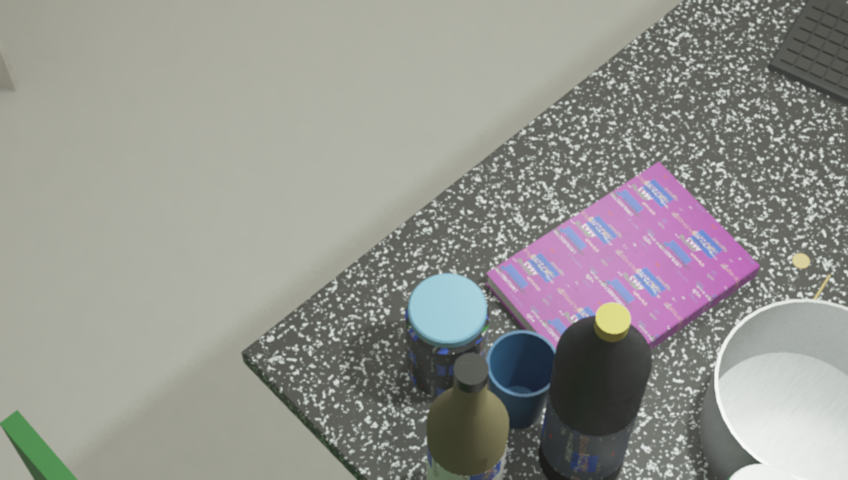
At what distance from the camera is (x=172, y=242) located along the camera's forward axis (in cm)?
261.8

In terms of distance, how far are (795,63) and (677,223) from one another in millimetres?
284

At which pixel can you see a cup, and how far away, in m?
(521, 374), 1.560 m

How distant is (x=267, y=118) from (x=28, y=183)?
0.448 m

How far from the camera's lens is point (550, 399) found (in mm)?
1403

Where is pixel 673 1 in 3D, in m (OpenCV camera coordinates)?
(0.487, -0.466, 2.894)

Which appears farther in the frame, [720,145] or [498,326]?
[720,145]

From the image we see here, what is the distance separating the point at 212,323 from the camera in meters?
2.537

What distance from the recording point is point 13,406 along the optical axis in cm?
245.9

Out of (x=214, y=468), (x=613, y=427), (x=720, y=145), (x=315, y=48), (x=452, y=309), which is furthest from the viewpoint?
(x=315, y=48)

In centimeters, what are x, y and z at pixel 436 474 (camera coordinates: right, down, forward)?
(1.2, 22.2, 140.4)

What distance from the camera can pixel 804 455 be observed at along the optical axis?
1.540 meters

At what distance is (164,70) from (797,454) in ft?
5.372

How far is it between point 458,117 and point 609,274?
1.169 m

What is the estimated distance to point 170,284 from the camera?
8.449ft

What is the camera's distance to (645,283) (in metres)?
1.619

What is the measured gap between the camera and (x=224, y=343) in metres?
2.517

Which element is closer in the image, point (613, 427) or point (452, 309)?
point (613, 427)
